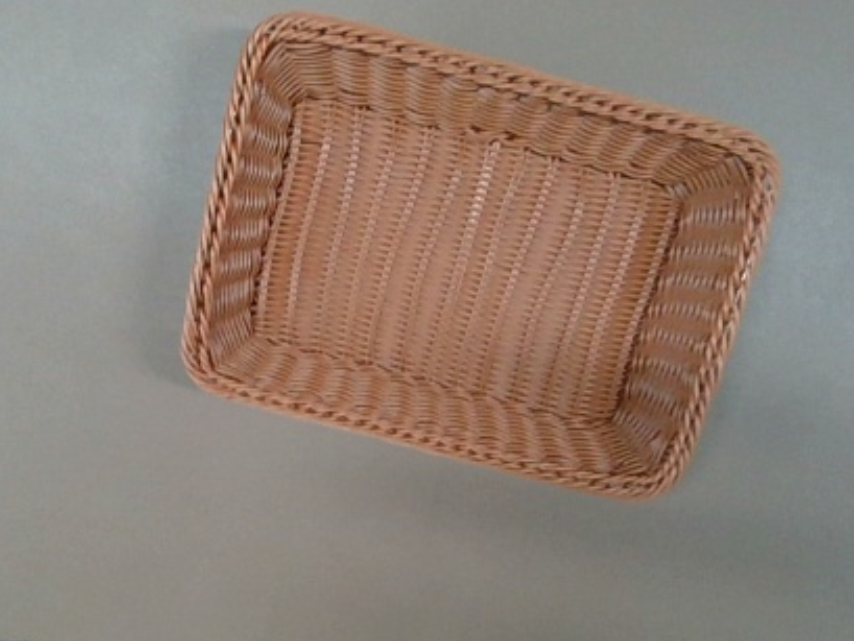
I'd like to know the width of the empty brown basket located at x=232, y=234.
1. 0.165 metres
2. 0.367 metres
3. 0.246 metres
3
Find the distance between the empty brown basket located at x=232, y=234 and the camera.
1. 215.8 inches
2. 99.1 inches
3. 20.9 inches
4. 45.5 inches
3
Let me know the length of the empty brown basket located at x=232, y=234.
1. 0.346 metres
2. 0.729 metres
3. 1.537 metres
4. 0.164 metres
1
